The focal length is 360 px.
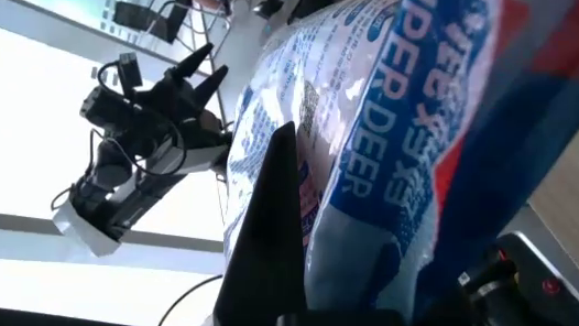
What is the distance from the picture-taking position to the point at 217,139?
22.92 inches

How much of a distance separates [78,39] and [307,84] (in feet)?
11.706

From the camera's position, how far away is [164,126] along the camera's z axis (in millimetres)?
543

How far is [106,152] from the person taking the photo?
0.557 m

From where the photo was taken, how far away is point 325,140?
0.303ft

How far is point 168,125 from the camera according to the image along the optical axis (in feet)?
1.782

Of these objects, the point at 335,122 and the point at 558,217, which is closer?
the point at 335,122

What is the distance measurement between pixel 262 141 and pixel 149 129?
0.463 meters

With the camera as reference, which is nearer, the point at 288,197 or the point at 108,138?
the point at 288,197

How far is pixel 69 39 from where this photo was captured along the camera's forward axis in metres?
2.981

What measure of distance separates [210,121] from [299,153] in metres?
0.503

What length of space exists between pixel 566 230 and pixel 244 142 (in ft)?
1.169

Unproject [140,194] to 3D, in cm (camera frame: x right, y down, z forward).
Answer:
(-24.7, 5.2, 59.5)

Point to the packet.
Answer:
(374, 127)

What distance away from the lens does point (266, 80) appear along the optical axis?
0.131 metres

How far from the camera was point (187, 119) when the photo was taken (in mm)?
557

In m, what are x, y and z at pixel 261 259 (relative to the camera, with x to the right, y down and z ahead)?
(-0.006, 0.020, 0.076)

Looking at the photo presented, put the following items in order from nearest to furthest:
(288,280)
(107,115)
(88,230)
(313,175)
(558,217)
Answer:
(288,280), (313,175), (558,217), (107,115), (88,230)
